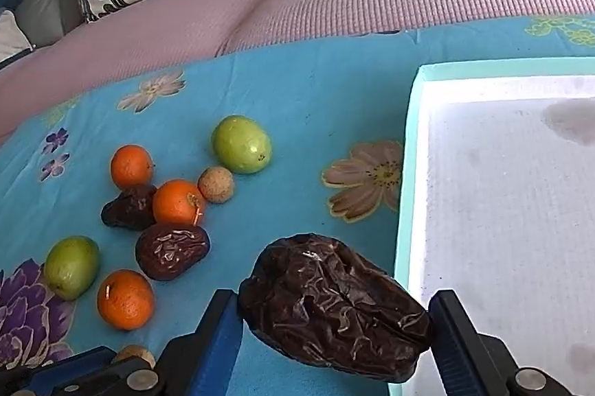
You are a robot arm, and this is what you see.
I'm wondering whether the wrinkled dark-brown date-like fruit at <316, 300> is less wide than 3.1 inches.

Yes.

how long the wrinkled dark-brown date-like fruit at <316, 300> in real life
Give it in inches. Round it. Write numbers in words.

Two inches.

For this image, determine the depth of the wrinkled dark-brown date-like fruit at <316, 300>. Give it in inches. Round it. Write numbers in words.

Four inches.

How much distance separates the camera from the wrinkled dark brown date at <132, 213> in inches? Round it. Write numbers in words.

Eleven inches.

